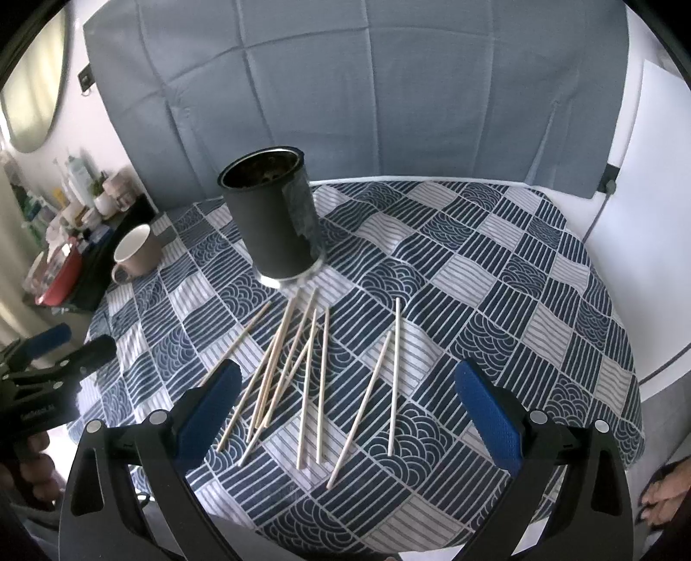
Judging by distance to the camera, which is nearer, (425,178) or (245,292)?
(245,292)

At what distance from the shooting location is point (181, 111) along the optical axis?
1.205 ft

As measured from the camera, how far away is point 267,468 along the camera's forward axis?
0.23 m

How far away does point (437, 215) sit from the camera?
43.3 cm

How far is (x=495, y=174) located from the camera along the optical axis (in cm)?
46.6

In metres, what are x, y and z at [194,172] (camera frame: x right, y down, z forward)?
(-0.339, -0.260, 0.491)

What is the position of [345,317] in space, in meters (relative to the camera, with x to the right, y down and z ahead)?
(0.001, 0.038, 0.332)

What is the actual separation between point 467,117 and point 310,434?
0.55 metres

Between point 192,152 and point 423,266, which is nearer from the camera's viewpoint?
point 423,266

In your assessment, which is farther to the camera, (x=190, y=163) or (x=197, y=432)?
(x=190, y=163)

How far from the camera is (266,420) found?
256 millimetres

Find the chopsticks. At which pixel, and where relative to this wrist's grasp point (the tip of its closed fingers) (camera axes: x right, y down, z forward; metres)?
(322,385), offset (-0.025, 0.072, 0.151)

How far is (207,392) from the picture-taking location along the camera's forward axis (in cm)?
8.1

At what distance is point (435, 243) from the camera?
39.6cm

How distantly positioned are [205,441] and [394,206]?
1.502ft

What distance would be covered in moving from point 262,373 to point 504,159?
585 millimetres

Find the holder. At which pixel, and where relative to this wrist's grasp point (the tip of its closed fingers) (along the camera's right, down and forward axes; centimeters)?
(276, 219), offset (-7.8, -11.3, 15.7)

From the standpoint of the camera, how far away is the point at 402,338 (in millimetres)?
307

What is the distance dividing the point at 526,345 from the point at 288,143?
1.702 ft
